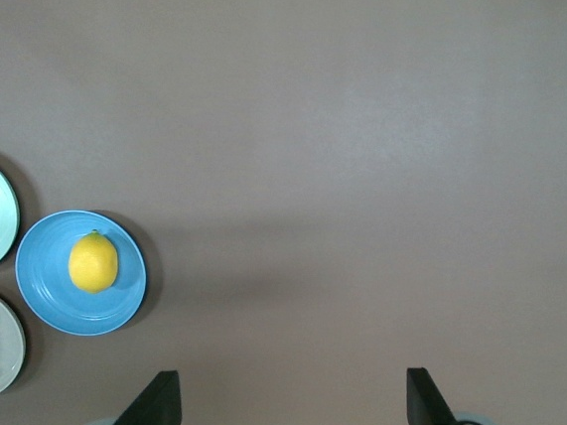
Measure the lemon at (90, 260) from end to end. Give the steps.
Physical size ≈ 7.7 cm
Endpoints: (77, 240), (107, 286)
Size in the image = √((107 - 77)² + (286 - 240)²) = 55 px
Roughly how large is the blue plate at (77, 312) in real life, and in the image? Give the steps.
Physical size ≈ 19.0 cm
Endpoints: (16, 273), (145, 273)
Size in the image = 145 - 16 = 129 px
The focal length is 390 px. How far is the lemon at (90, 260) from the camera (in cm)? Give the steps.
Distance = focal length · physical size / size in the image = 390 · 7.7 / 55 = 54.6 cm
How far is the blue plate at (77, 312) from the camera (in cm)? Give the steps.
Distance = focal length · physical size / size in the image = 390 · 19.0 / 129 = 57.4 cm
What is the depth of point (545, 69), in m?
0.552
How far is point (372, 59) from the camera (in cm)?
55.2
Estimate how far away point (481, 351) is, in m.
0.620
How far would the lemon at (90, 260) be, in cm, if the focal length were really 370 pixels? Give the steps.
Distance = focal length · physical size / size in the image = 370 · 7.7 / 55 = 51.8 cm
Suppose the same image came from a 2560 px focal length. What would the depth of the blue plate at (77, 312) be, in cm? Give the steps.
Distance = focal length · physical size / size in the image = 2560 · 19.0 / 129 = 377.1 cm
